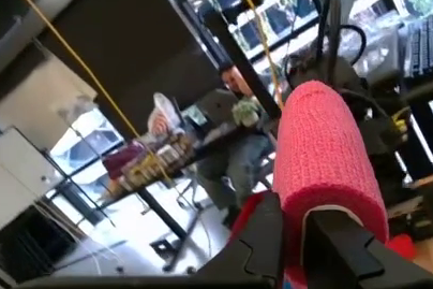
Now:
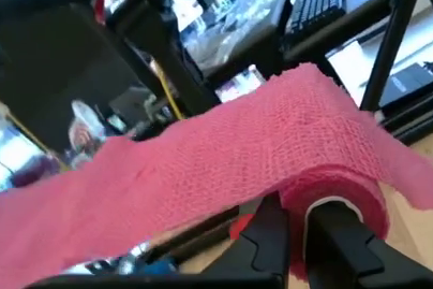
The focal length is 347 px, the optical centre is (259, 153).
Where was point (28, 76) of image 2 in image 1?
[119, 66]
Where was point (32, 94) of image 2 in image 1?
[120, 82]
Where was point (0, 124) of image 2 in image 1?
[88, 106]
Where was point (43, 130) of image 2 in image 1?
[125, 115]
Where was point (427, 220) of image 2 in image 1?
out of view
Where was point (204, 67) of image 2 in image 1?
hidden
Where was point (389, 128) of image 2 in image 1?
out of view
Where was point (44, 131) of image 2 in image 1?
[126, 117]
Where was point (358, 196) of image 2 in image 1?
on the gripper
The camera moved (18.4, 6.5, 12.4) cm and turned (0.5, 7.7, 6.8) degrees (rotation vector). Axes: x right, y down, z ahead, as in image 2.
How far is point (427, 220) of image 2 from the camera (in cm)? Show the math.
In image 1: out of view, so can't triangulate
Estimated depth ≈ 43.5 cm
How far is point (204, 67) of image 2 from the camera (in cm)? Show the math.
In image 1: hidden, so can't triangulate
Estimated depth ≈ 95.7 cm
